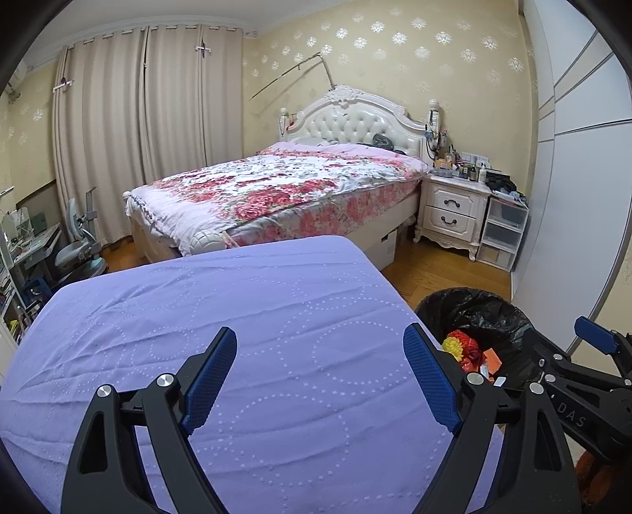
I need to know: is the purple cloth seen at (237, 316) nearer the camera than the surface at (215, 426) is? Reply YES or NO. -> NO
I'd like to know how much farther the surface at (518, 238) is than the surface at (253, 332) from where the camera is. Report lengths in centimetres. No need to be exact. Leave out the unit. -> 104
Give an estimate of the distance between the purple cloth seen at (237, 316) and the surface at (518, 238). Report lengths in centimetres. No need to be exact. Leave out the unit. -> 188
